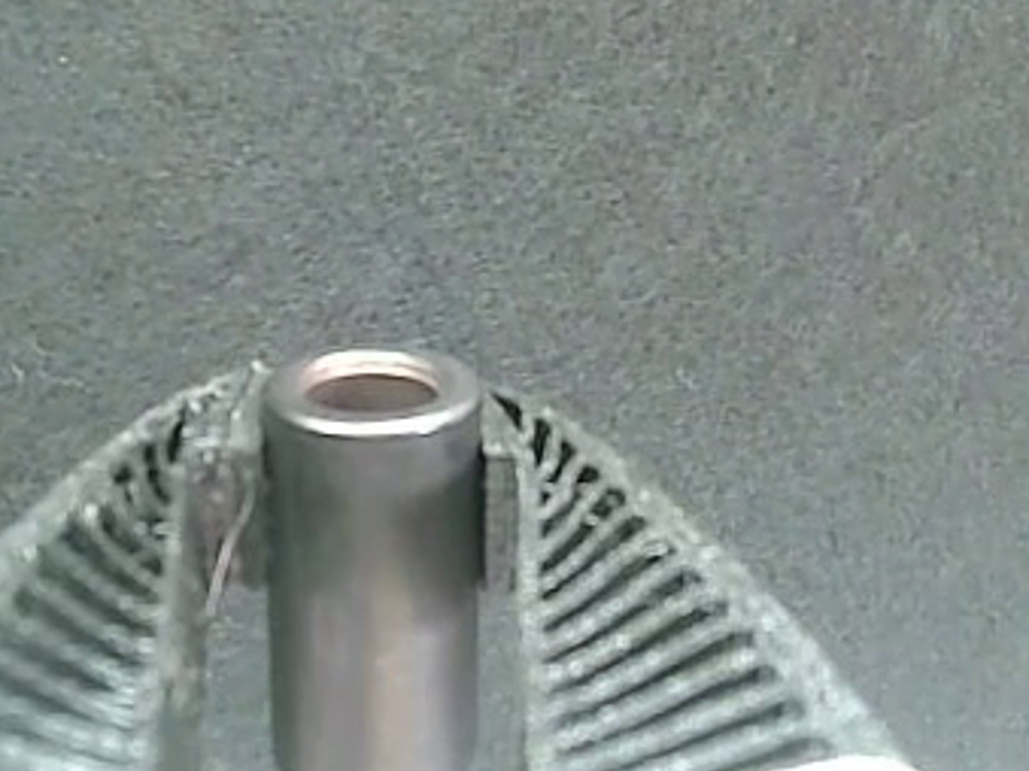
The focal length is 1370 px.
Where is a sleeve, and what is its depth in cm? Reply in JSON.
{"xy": [371, 608], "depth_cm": 12.1}
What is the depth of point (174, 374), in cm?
17.7
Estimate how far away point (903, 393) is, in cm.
22.1
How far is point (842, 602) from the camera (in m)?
0.208
